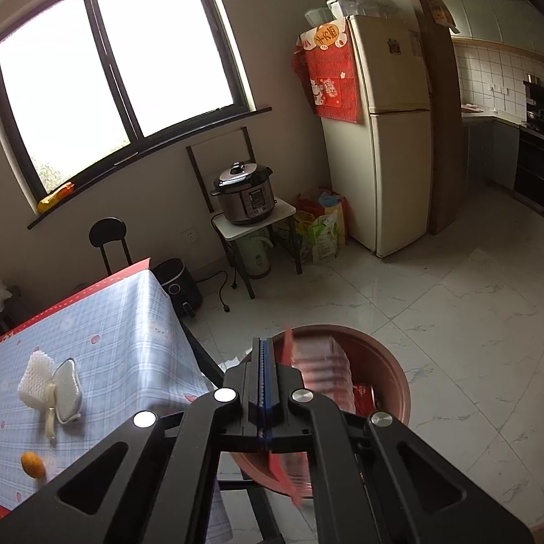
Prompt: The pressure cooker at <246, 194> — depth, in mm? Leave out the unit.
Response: 1120

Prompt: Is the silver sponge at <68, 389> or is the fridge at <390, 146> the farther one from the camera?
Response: fridge

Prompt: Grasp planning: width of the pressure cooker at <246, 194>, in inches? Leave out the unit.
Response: 10.8

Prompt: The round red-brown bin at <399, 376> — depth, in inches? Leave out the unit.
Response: 11.5

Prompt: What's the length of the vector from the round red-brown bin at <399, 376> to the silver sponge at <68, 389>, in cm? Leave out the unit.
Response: 54.2

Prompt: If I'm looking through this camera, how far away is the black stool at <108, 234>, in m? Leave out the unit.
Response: 1.006

